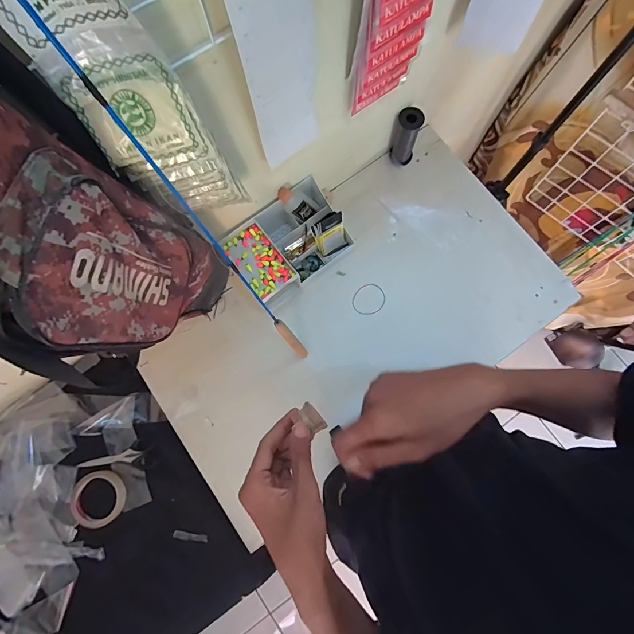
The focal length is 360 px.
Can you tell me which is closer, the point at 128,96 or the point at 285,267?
the point at 128,96

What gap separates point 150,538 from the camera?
0.65 metres

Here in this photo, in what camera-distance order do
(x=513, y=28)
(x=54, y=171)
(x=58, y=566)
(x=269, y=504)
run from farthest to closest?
(x=58, y=566), (x=513, y=28), (x=269, y=504), (x=54, y=171)

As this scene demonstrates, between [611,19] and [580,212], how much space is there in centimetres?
40.6

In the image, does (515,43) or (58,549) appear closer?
(515,43)

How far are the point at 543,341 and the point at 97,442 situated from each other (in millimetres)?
1479

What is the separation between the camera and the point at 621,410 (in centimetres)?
35.1

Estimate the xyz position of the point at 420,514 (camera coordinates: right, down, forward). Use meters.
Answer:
(0.101, 0.192, 0.349)

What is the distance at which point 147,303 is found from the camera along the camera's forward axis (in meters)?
0.40

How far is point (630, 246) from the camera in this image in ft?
2.97

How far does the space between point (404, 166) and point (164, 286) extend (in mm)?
598

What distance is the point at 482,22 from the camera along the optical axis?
531 millimetres

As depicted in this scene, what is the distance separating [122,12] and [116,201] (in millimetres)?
144

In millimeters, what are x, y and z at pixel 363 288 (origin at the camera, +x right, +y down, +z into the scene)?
(97, -60, 755)

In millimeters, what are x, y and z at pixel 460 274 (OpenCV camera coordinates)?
(300, -89, 750)

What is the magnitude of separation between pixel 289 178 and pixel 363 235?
20.0 cm

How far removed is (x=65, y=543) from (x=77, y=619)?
12.9 centimetres

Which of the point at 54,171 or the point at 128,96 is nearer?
the point at 54,171

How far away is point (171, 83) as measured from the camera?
31.6 cm

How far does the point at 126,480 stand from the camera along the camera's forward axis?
66.9cm

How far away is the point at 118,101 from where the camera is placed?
12.43 inches

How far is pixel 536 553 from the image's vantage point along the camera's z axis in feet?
0.95

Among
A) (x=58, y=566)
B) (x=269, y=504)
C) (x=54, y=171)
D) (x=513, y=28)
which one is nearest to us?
(x=54, y=171)
